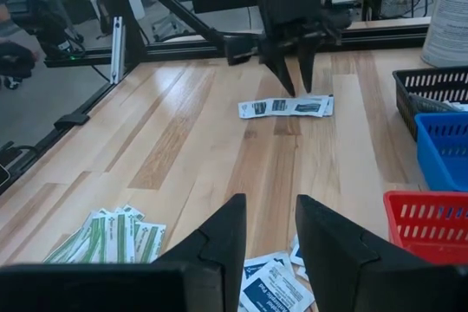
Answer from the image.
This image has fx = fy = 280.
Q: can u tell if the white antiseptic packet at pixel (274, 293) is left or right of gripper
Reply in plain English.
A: To center on the white antiseptic packet at pixel (274, 293), the arm must translate right.
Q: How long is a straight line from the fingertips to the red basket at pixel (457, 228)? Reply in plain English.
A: The red basket is located 8.5in from the end effector's fingertips.
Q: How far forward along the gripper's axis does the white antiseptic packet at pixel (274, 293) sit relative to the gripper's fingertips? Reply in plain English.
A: In the pointing direction, the distance still to close between the jaws and the white antiseptic packet at pixel (274, 293) is 3.3in.
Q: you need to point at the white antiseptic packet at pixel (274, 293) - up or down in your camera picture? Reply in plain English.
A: From the wrist cam's viewpoint, getting the tool on the white antiseptic packet at pixel (274, 293) means going down.
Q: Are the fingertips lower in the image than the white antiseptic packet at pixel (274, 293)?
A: No.
